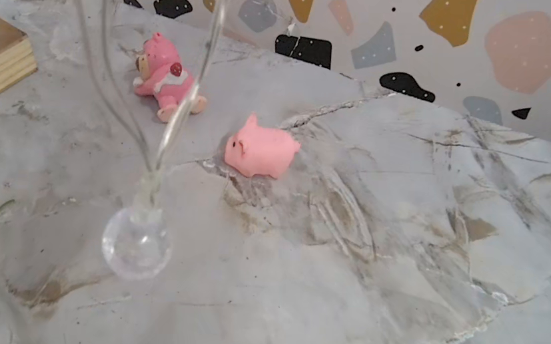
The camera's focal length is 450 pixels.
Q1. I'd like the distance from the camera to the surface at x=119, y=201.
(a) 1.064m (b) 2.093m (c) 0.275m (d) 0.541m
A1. c

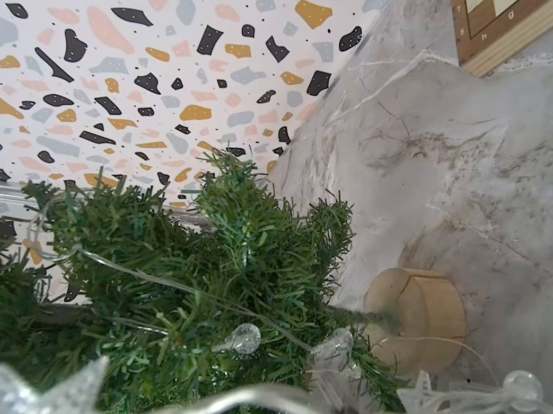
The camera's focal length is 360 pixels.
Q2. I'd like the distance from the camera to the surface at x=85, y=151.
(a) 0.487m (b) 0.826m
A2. b

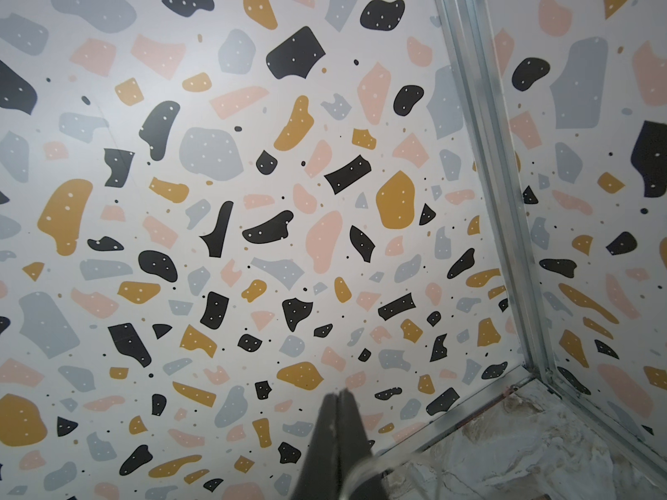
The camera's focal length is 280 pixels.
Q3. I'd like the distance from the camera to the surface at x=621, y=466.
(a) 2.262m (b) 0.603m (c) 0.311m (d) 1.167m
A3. c

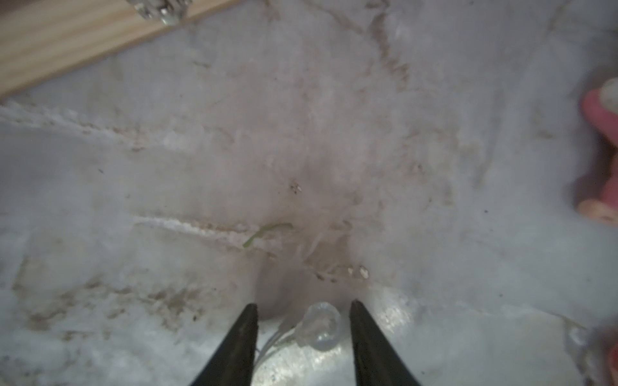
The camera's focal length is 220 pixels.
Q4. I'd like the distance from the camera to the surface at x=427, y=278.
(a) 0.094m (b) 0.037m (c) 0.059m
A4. a

